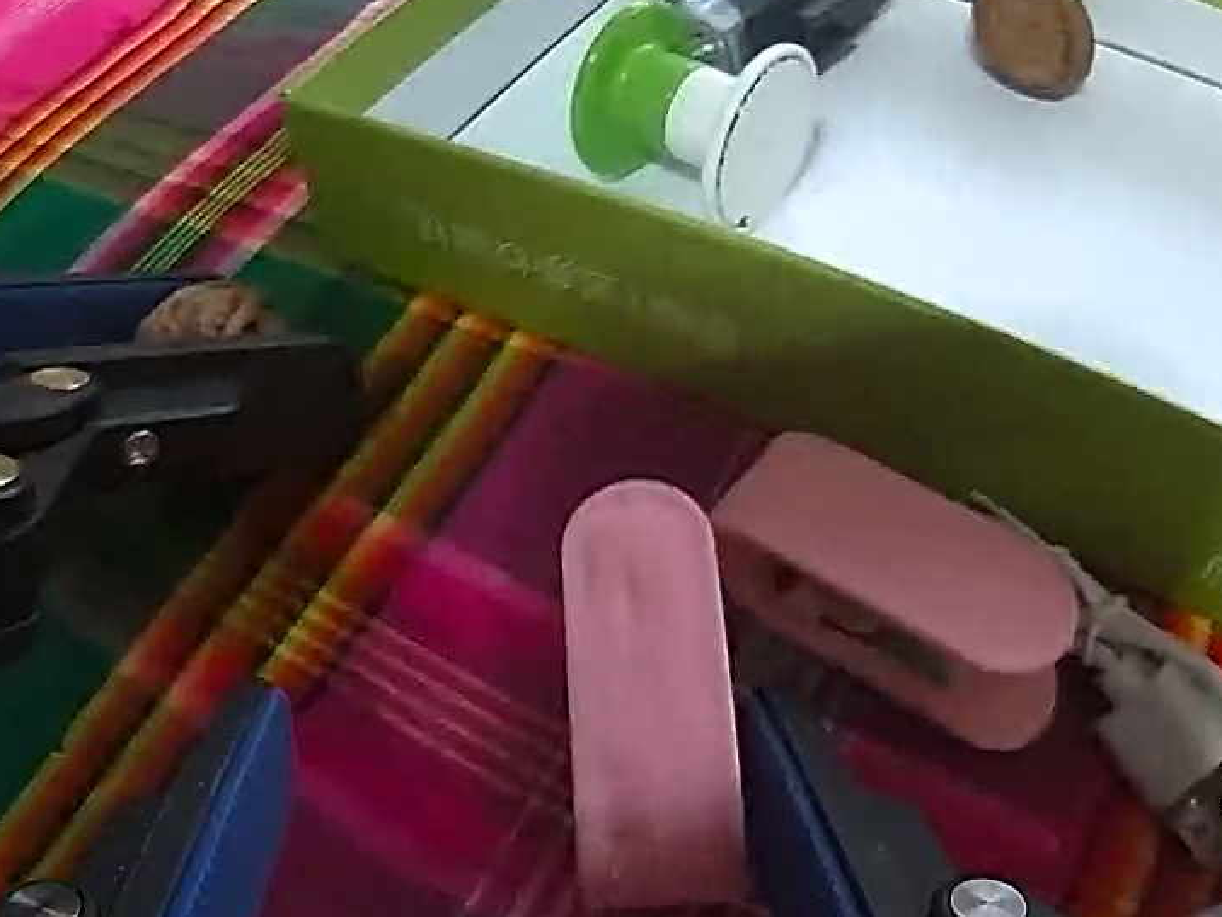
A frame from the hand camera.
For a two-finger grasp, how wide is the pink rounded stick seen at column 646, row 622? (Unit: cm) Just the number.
1.7
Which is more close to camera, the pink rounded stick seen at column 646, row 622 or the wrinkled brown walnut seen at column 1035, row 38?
pink rounded stick
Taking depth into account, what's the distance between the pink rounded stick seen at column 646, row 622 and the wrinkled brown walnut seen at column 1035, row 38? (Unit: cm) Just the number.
15.1
